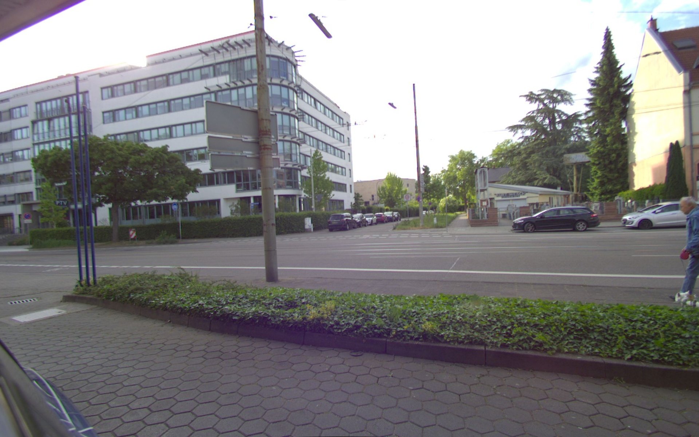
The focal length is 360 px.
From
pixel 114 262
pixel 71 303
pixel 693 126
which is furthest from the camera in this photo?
pixel 693 126

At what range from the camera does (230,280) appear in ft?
33.7

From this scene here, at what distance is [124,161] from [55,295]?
2396cm

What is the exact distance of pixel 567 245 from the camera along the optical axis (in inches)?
550

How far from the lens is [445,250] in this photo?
14.8m

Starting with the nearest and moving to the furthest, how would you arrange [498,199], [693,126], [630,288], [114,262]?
[630,288] → [114,262] → [693,126] → [498,199]

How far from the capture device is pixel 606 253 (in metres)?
11.6

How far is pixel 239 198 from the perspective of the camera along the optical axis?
41878 millimetres

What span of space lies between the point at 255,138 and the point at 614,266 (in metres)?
9.91

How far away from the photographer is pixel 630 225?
21.6m

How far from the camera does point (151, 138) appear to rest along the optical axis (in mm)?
45829

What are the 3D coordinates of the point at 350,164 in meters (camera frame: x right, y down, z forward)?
(1.18, -10.43, 73.68)

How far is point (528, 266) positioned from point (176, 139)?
4418 cm

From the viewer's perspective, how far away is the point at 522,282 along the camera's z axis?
7.79 metres

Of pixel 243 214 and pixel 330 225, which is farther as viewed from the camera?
pixel 243 214

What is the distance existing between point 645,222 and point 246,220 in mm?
28462

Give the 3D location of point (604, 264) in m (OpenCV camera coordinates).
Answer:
(7.06, 1.24, 9.84)

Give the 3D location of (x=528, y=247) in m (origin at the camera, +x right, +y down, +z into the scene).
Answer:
(7.27, 1.15, 14.33)

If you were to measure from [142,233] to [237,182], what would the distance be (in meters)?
11.8

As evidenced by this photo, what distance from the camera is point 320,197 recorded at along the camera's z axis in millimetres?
36229

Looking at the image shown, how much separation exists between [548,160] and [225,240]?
6246 centimetres

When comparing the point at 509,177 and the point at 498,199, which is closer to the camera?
the point at 498,199

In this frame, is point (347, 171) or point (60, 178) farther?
point (347, 171)
